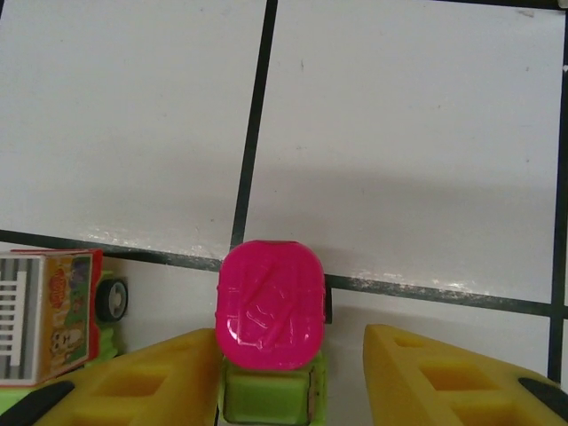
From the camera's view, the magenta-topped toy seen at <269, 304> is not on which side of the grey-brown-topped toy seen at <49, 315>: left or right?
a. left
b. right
a. left
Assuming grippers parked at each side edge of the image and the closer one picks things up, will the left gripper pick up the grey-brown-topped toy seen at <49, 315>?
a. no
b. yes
b. yes
